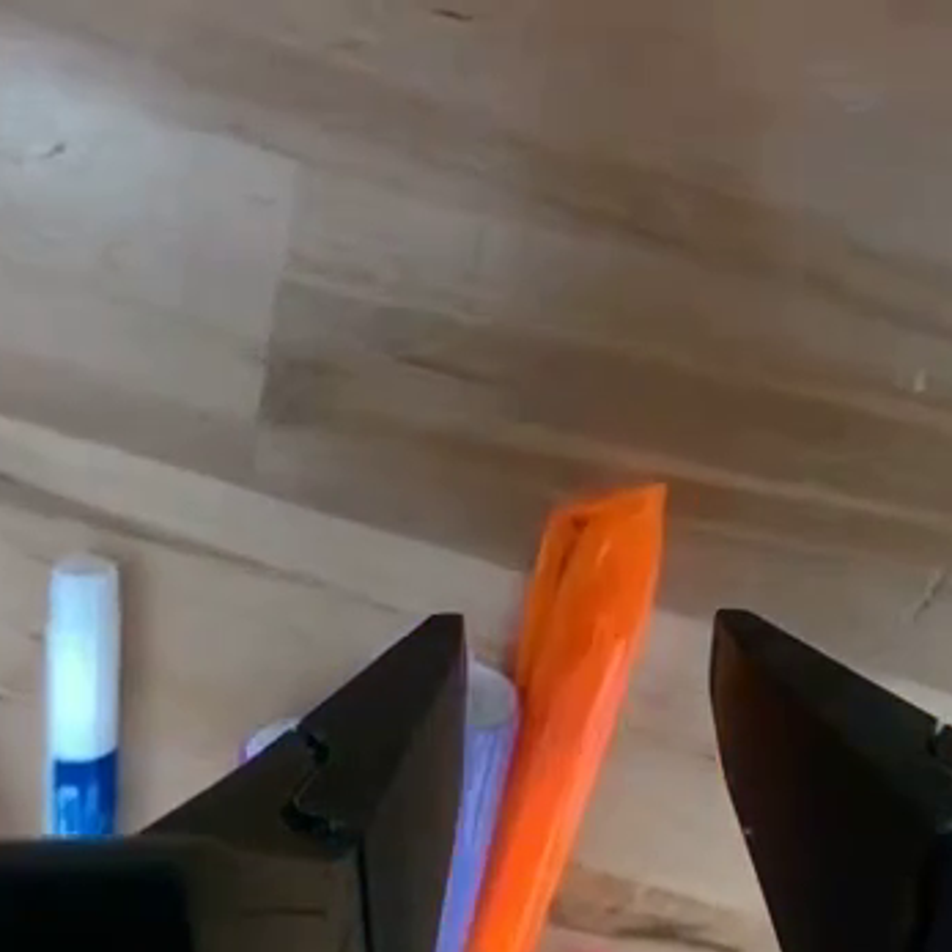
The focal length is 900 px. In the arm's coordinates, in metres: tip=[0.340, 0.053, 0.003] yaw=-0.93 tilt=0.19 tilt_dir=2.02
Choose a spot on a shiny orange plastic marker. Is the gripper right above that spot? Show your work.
Shiny orange plastic marker: pixel (591, 591)
Spot straight below the gripper: (594, 626)
Gap right in the picture ≈ -0.001 m
Gap up in the picture ≈ 0.005 m
Picture right, in the arm's axes = (cos(yaw), sin(yaw)) = (cos(-0.93), sin(-0.93)) = (0.598, -0.802)
Picture up, in the arm's axes = (-sin(yaw), cos(yaw)) = (0.802, 0.598)
Move = gap right × picture right + gap up × picture up = -0.001 × (0.598, -0.802) + 0.005 × (0.802, 0.598) = (0.003, 0.004) m
Goal = tip + move = (0.340, 0.053) + (0.003, 0.004) = (0.343, 0.057) m
Distance to move = √(0.003² + 0.004²) = 0.005 m
Lined up (within 0.02 m)? 0.005 < 0.02, so yes
